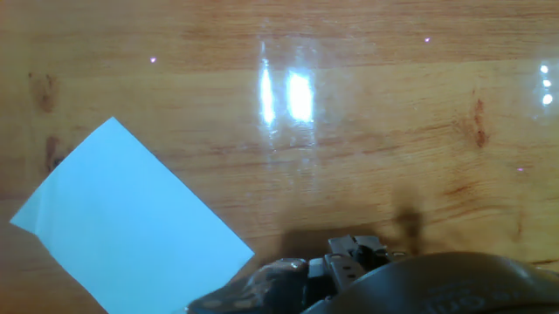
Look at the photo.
### How far does the camera sit from the spot at pixel x=63, y=30?
(1) 0.297 m
(2) 0.430 m
(2)

### Estimate depth: the spot at pixel x=97, y=214.
(1) 0.706 m
(2) 0.425 m
(3) 0.255 m
(4) 0.154 m
(2)

### Give me the range from the camera to the spot at pixel x=169, y=193.
(1) 1.640 m
(2) 0.836 m
(3) 0.426 m
(3)

### I want to know how far the spot at pixel x=93, y=235 is from the spot at pixel x=70, y=244. Give it in m.
0.026 m.

### how far the spot at pixel x=170, y=28 from the spot at pixel x=97, y=214
(1) 0.149 m
(2) 0.310 m
(3) 0.215 m
(4) 0.448 m
(3)

### Along the viewing direction, how far away is the spot at pixel x=476, y=57?
(1) 0.806 m
(2) 0.424 m
(2)

### Can you tell how far the spot at pixel x=170, y=28 is from the camera?
(1) 0.429 m
(2) 0.062 m
(3) 0.118 m
(4) 0.225 m
(1)

### What depth does the camera see the spot at pixel x=70, y=244 at?
(1) 0.424 m
(2) 0.259 m
(1)

